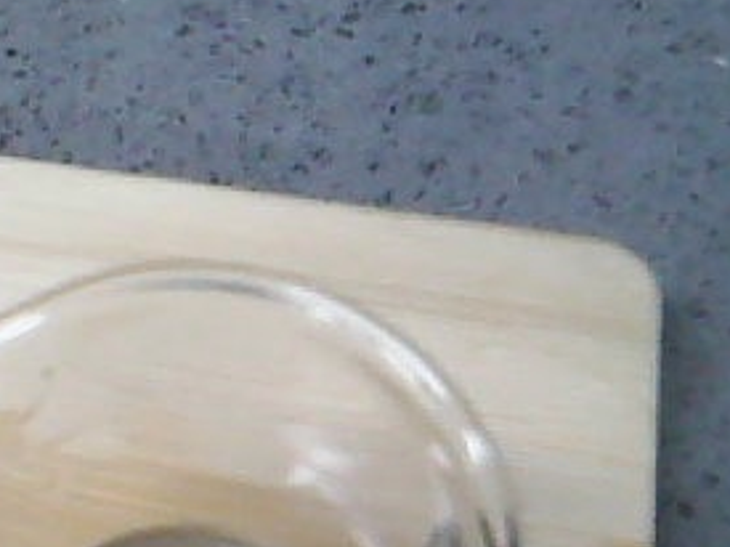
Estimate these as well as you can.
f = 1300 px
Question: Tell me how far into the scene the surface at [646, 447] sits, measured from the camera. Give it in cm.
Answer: approx. 18 cm

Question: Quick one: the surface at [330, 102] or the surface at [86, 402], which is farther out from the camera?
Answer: the surface at [330, 102]

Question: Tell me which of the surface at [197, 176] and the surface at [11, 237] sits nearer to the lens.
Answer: the surface at [11, 237]

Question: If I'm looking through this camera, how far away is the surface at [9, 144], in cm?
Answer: approx. 22 cm

